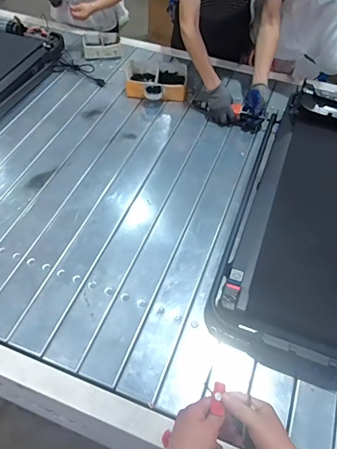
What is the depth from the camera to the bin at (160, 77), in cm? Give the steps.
Edges: (125, 80), (186, 80)
Actual size across the line of sight ≈ 25.9 cm
Size in pixels = 186 − 125 = 61 px
Focal length ≈ 380 px
Distance = focal length × actual size / size in pixels = 380 × 25.9 / 61 = 161.3 cm
